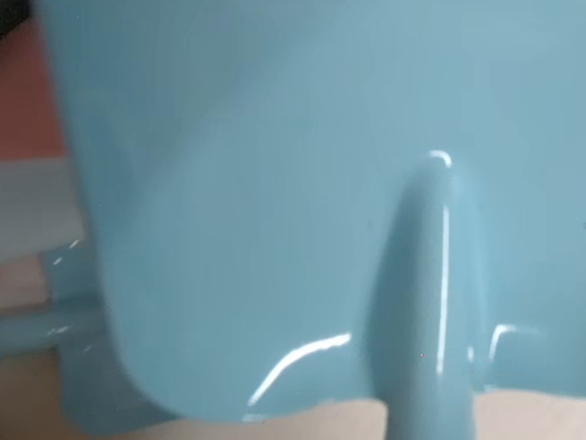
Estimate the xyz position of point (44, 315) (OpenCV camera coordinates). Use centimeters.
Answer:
(-7.6, 2.9, 21.6)

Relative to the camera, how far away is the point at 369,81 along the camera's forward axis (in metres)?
0.06

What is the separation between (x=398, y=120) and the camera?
0.07 m

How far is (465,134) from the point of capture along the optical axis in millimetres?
66

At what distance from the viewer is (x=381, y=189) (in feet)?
0.23

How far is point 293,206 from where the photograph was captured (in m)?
0.07

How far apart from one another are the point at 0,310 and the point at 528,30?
0.21 m

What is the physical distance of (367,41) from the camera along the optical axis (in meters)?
0.06

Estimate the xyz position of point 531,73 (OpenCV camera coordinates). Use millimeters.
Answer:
(27, -15, 63)

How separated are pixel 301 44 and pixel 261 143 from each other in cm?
1.1

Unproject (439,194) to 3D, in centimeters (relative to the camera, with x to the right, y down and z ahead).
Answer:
(1.7, -0.3, 6.7)

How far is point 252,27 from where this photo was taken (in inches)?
2.44

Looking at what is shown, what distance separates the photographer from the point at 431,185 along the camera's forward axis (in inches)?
2.66

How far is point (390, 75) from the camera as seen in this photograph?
0.06 meters
